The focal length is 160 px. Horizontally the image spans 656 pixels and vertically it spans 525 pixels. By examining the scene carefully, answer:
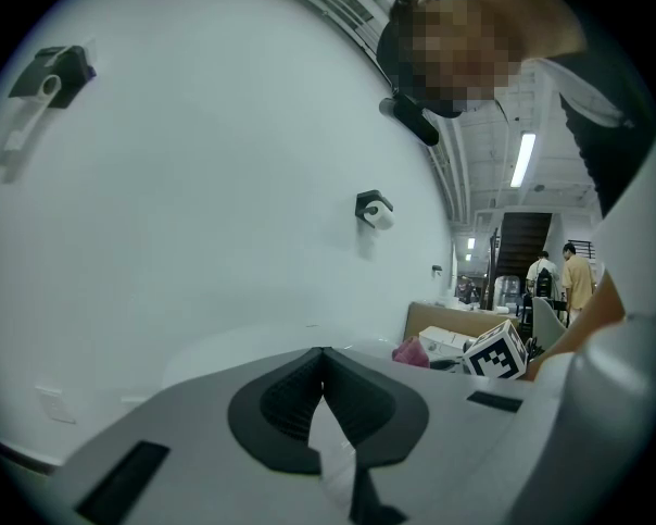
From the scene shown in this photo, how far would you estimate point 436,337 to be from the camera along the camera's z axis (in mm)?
801

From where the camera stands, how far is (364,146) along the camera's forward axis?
72.6cm

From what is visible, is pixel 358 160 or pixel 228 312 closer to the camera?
pixel 228 312

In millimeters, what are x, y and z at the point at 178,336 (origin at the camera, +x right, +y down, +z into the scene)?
(-310, 153, 248)

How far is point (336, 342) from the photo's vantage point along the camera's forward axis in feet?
1.98

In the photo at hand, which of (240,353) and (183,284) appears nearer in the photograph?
(183,284)

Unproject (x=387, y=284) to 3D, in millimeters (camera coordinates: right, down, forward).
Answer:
(338, 123, 908)

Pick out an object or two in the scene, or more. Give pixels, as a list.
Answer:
- strip light (521, 158)

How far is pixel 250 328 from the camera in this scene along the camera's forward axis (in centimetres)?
36.7

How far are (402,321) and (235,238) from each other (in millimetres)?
1223

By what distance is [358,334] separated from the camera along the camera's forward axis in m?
0.72

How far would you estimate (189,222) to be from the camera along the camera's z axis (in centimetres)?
27.0

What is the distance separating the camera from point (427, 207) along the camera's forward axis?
5.441ft

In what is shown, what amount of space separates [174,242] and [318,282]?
0.40 metres

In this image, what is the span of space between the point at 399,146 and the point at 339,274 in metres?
1.19

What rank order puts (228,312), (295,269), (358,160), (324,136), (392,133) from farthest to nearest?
(392,133)
(358,160)
(324,136)
(295,269)
(228,312)

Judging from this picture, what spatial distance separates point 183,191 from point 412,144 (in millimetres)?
1931

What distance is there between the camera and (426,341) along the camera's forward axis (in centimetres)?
77.6
